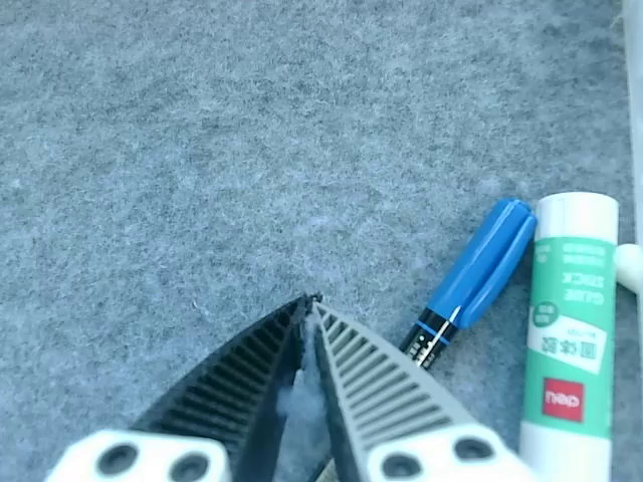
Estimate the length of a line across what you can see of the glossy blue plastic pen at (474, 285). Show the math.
Real size ≈ 1.3 cm
Edges: (451, 270), (494, 299)
Apparent size = √((494 − 451)² + (299 − 270)²) = 52 px
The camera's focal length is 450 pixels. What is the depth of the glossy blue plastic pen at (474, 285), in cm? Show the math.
Distance = focal length × real size ÷ apparent size = 450 × 1.3 ÷ 52 = 11.2 cm
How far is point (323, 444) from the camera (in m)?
0.131
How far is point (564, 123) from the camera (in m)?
0.149
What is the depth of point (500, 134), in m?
0.152
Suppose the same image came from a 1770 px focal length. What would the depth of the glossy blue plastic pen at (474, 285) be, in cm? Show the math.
Distance = focal length × real size ÷ apparent size = 1770 × 1.3 ÷ 52 = 44.2 cm
